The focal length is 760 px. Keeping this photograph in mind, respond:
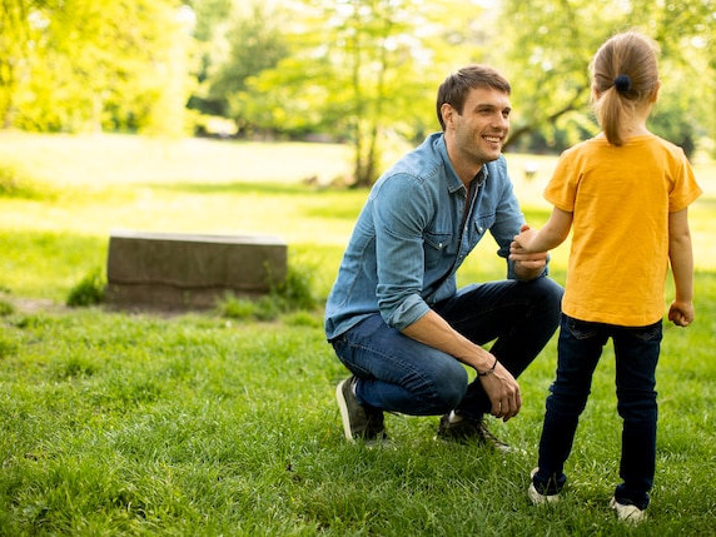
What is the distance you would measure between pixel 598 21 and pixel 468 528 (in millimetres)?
14219

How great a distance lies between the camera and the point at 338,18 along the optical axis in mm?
18109

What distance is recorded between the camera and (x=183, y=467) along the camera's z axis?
2970 mm

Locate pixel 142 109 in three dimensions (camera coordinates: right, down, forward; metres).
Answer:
(-4.40, -3.24, 15.52)

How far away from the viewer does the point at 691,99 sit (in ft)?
54.3

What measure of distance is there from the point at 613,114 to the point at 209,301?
14.0 ft

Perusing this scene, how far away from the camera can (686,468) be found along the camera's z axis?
3.22 m

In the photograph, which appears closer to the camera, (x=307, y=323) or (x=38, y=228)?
(x=307, y=323)

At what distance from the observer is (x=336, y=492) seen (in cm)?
285

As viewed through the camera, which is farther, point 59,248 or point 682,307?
point 59,248

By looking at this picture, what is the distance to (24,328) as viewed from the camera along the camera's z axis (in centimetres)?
508

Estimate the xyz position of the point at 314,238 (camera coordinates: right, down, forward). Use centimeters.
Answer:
(-60, -42, 1064)

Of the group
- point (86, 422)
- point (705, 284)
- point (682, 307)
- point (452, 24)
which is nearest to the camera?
point (682, 307)

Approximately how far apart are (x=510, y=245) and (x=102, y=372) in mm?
2290

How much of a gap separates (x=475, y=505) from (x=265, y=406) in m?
1.32

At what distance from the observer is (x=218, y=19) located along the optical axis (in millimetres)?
56295

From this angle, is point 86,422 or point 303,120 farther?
point 303,120

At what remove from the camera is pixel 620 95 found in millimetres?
2554

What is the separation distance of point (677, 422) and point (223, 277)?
365cm

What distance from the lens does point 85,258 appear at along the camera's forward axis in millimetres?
8230

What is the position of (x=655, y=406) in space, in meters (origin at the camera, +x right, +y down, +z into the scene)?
(1.05, 0.48, 2.69)

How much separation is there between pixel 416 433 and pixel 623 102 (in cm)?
180

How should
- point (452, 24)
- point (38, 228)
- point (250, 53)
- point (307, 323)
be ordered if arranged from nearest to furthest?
point (307, 323), point (38, 228), point (452, 24), point (250, 53)
